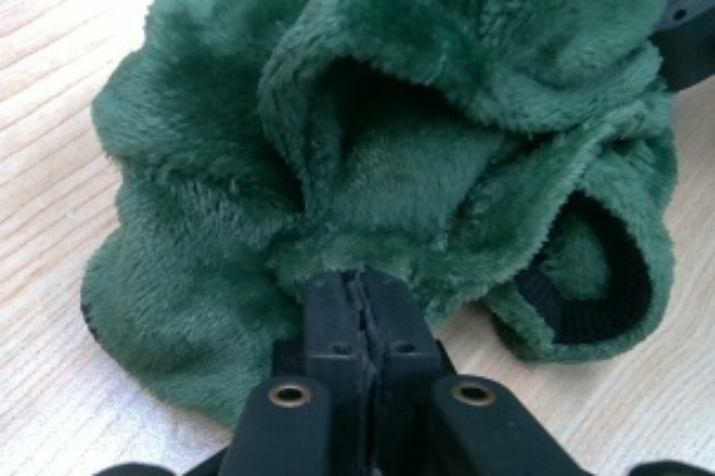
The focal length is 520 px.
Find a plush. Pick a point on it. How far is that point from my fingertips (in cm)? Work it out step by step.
Where the fingertips would meet: pixel (340, 318), depth ≈ 11.4 cm
Plush: pixel (420, 138), depth ≈ 11.7 cm
Forward = object depth - fingertip depth = 11.7 - 11.4 = 0.3 cm
Right of the fingertips ≈ 1.9 cm
Down from the fingertips ≈ -4.1 cm
Distance = sqrt(forward^2 + right^2 + down^2) = sqrt(0.3^2 + 1.9^2 + (-4.1)^2) = 4.5 cm
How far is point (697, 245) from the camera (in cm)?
16.0
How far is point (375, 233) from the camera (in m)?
0.105
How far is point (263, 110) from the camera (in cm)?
11.3
